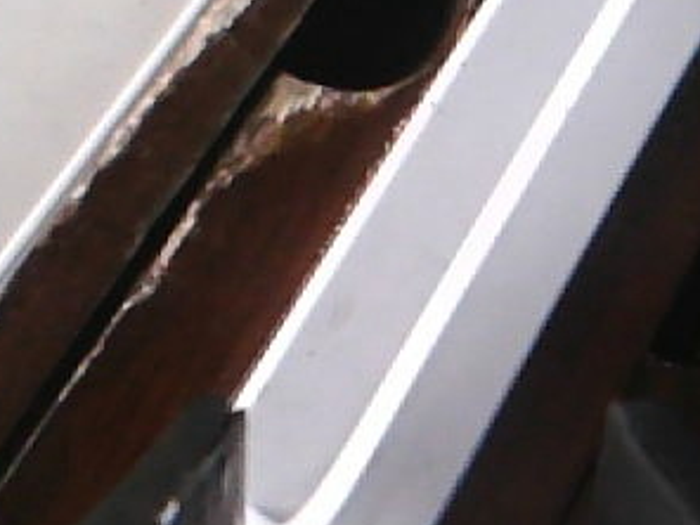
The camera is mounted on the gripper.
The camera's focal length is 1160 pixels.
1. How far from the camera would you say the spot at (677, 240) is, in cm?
19.9 centimetres
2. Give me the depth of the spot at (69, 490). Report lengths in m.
0.172 metres
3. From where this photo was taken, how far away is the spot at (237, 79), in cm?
17.5 centimetres
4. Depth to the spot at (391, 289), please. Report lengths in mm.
171 millimetres
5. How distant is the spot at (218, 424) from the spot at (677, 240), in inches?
4.6 inches
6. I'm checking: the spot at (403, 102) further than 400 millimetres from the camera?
no
